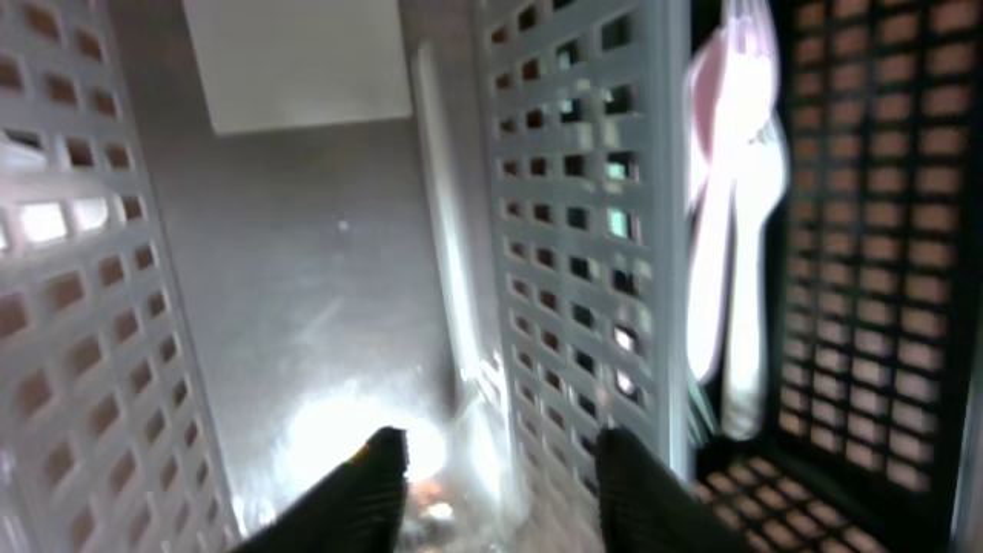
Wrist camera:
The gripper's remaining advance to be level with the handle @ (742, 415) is 4.2 inches.
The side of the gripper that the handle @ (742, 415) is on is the right.
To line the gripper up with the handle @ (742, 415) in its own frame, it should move 4.5 inches right and 3.4 inches down.
